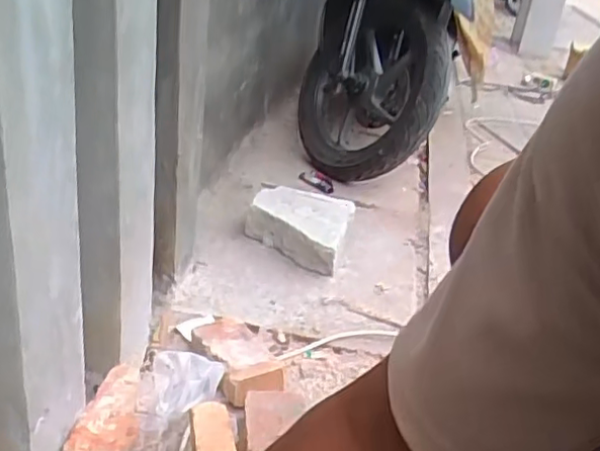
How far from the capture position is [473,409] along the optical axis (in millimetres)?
272

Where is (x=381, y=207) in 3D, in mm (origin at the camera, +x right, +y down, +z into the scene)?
(198, -43, 1551)

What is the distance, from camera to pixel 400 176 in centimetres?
169.1

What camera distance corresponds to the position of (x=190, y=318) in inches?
40.36

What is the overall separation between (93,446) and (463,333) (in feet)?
1.84

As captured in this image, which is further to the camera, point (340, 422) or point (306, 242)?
point (306, 242)

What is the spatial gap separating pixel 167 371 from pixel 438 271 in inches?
27.77

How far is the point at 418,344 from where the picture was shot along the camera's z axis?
302 mm

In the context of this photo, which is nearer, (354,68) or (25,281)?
(25,281)

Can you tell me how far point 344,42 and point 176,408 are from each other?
4.126 ft

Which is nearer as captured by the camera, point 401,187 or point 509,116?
point 401,187

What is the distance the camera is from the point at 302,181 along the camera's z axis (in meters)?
1.66

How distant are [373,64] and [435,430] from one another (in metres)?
1.53

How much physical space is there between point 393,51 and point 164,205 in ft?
3.35

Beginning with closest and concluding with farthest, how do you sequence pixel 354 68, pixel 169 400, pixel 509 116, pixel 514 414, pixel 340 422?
pixel 514 414 → pixel 340 422 → pixel 169 400 → pixel 354 68 → pixel 509 116

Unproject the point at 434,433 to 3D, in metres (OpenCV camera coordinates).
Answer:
(0.060, 0.092, 0.285)

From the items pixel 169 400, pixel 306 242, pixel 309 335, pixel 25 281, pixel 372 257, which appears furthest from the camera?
pixel 372 257

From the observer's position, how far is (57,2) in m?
0.53

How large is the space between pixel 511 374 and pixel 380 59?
157.4 cm

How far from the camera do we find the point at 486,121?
2565 mm

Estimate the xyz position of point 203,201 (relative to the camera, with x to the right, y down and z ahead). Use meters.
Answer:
(-0.199, -0.049, 1.325)

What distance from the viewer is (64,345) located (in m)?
0.67

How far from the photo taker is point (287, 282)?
115.5 centimetres
